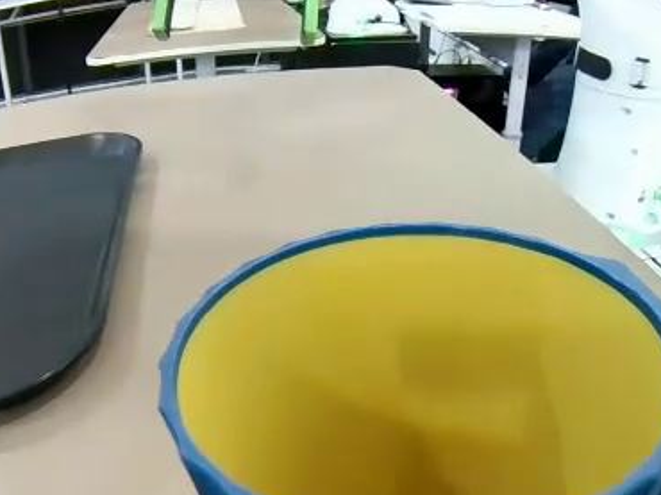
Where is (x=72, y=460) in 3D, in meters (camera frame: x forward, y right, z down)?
(0.228, -0.102, 0.079)

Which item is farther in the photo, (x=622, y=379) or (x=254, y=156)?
(x=254, y=156)

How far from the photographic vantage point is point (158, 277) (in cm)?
34.6

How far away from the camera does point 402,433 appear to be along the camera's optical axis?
0.137 meters

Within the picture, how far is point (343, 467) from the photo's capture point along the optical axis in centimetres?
13.5

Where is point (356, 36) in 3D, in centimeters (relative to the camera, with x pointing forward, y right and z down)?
(164.4, 5.7, -55.4)

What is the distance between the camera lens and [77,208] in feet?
1.403

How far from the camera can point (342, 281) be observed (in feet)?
0.415

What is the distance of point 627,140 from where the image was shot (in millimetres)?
633

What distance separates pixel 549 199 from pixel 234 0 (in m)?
2.134

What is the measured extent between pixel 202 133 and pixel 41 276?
25.1 cm

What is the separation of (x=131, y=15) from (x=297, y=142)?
186.4cm

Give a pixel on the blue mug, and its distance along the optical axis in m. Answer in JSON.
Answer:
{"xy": [442, 463], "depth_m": 0.139}

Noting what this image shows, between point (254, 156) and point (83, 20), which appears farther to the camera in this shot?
point (83, 20)

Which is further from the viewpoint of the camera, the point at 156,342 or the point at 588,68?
the point at 588,68

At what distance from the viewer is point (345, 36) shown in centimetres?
164.8

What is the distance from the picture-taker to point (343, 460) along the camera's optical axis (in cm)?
13.4

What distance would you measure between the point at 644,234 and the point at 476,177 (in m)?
0.296
